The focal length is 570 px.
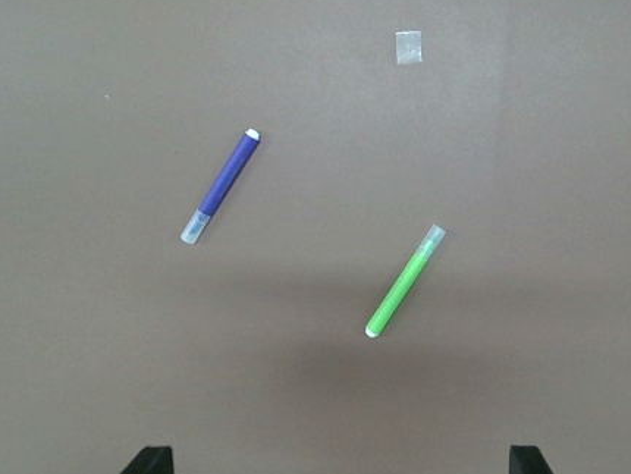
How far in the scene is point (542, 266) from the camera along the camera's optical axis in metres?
0.55

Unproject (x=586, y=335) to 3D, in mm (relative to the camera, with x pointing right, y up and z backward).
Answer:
(275, -100, -548)

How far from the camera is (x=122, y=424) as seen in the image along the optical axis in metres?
0.64

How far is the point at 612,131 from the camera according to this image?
51.7cm

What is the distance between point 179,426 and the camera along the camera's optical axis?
2.064ft

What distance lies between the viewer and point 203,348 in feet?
2.01

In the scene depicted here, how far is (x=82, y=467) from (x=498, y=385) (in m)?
0.46

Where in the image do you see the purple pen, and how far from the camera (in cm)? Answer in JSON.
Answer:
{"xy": [220, 187], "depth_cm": 57.7}

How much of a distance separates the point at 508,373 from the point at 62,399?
47.9 centimetres

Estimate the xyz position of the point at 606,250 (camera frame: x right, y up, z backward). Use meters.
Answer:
(0.288, -0.013, -0.534)

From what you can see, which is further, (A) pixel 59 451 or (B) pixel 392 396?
(A) pixel 59 451

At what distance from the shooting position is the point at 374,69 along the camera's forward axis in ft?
1.79

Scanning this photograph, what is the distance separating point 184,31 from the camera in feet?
1.86

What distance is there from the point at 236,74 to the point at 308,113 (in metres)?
0.08

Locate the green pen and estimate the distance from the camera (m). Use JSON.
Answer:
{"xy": [407, 282], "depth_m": 0.560}

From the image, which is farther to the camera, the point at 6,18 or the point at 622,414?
the point at 6,18

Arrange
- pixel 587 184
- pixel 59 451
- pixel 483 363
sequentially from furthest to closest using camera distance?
pixel 59 451 > pixel 483 363 > pixel 587 184

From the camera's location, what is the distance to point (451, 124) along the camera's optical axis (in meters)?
0.54

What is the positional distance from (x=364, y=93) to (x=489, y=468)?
16.17 inches
